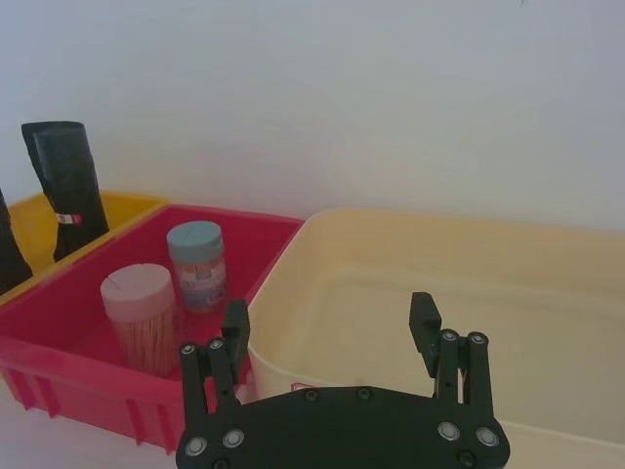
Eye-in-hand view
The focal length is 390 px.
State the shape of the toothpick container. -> Cylindrical
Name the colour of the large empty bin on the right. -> Cream or pale beige
Of the point at (594, 423) and the point at (507, 125), which has the smaller depth? -> the point at (594, 423)
The point at (531, 90) vs the small red label at (75, 219), which is nearer the lens? -> the point at (531, 90)
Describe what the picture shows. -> A black two-fingered gripper is in front of several plastic bins on a white surface, one holding two small lidded containers, another holding dark objects, and a large one that looks empty.
How far does the point at (464, 211) lie from the point of view of this shot? Roughly is fine. -> 40cm
The point at (539, 438) or the point at (255, 161): which one is nearer the camera? -> the point at (539, 438)
